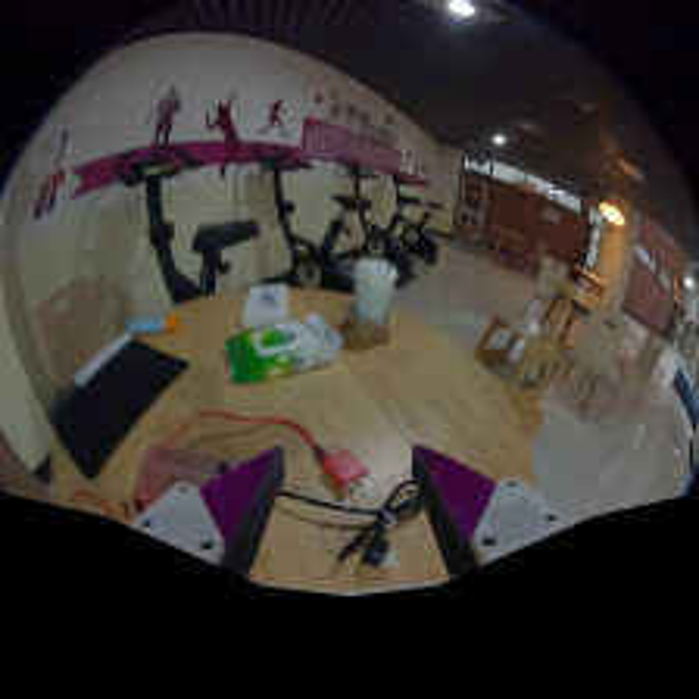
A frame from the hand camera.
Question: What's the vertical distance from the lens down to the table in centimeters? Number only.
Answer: 31.5

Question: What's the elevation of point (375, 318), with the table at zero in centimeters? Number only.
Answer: 4.8

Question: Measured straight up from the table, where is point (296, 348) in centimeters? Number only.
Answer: 4.1

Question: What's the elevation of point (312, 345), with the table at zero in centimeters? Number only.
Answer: 4.2

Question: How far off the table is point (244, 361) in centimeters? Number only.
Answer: 2.6

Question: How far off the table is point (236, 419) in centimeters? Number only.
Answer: 0.0

